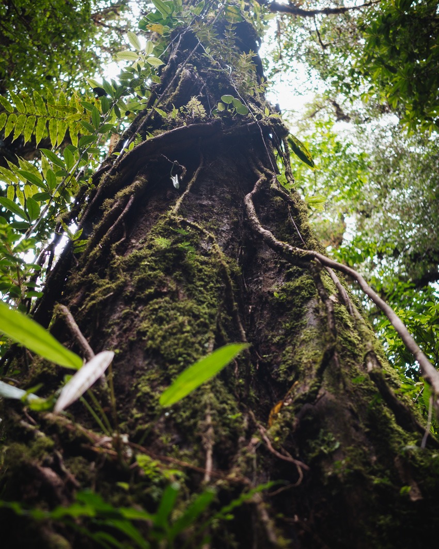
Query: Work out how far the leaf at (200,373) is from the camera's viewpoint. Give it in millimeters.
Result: 750 millimeters
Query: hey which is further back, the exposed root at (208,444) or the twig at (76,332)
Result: the twig
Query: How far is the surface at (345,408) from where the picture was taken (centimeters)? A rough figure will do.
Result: 107 centimeters
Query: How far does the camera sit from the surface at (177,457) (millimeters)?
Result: 900 millimeters
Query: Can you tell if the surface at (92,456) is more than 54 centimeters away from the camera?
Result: yes
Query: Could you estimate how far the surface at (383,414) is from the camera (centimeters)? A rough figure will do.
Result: 106 centimeters
